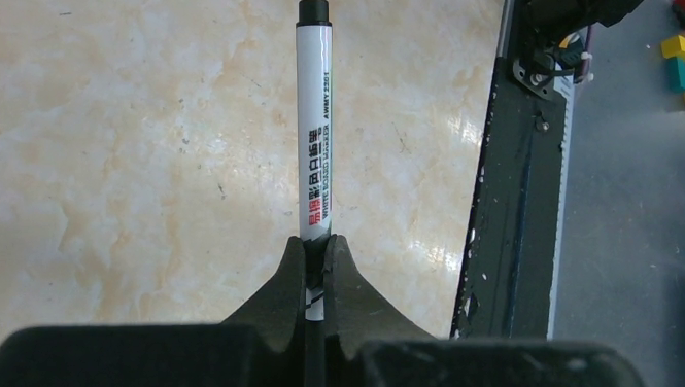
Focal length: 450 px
Query: Which is at less depth: the surface at [69, 257] or the surface at [601, 154]?
Result: The surface at [69, 257]
Query: Estimate the camera's range to the surface at [243, 70]. I need it in millimetres. No need to be exact. Spell it out.
Result: Three hundred twenty-five millimetres
Query: In this picture, how far from the camera is the surface at [93, 152] (millimetres)? No need to be exact. Spell it out.
Result: Two hundred sixty millimetres
Query: Tell me the distance from the viewpoint to the surface at [98, 192]. I need it in millimetres. No need to be exact. Spell it out.
Result: Two hundred fifty-nine millimetres
